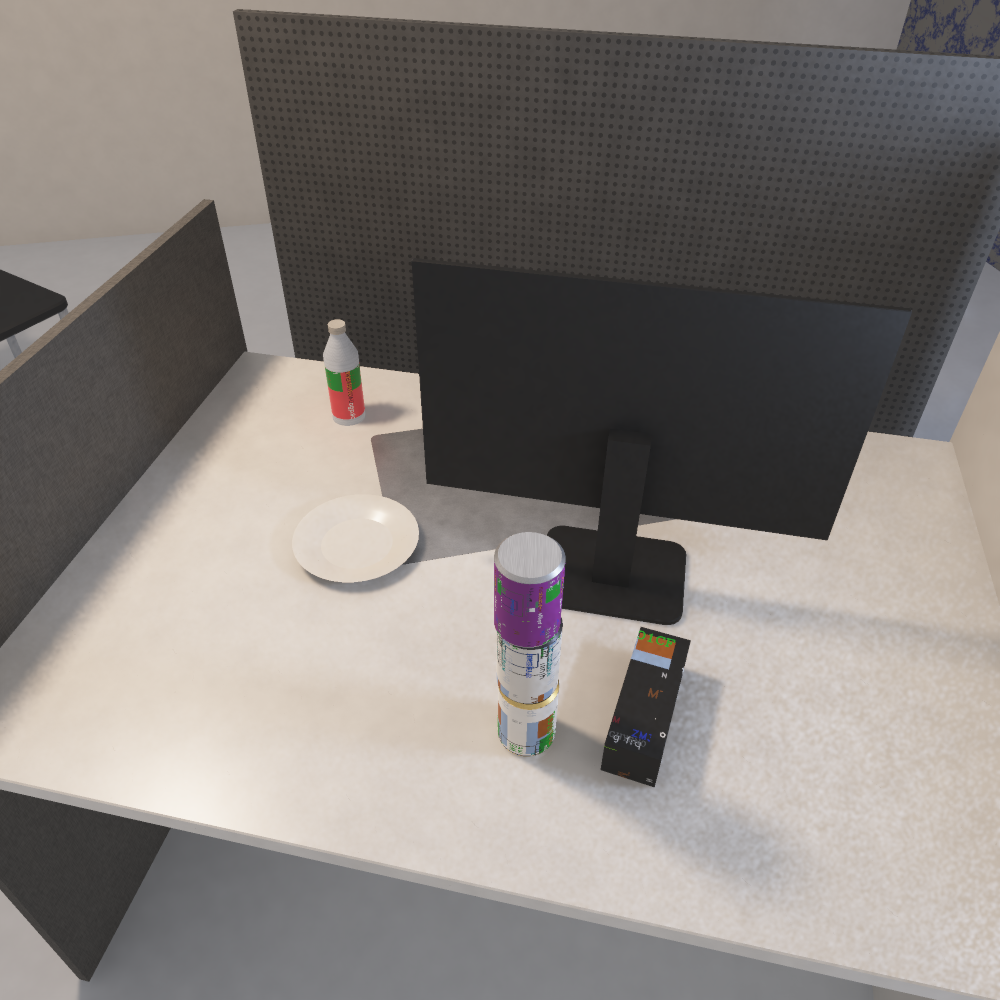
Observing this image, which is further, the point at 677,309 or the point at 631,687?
the point at 631,687

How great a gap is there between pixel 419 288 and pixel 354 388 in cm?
52.7

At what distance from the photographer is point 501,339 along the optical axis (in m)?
1.063

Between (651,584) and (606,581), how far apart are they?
6.8cm

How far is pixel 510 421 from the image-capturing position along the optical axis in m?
1.145

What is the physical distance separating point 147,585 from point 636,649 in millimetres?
734

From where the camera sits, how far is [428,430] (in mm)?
1184

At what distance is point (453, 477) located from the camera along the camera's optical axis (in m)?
1.233

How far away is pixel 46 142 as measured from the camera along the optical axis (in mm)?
3534

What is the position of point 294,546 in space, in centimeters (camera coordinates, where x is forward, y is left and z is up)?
(131.8, 31.9, -7.2)

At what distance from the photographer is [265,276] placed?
140.36 inches

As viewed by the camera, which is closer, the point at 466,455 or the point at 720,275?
the point at 466,455

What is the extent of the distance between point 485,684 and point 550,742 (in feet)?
0.421

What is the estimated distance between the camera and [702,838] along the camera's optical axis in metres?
0.992

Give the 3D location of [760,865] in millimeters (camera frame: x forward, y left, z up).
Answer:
(969, -297, -417)

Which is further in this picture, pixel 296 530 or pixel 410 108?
pixel 410 108

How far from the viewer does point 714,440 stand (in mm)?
1097
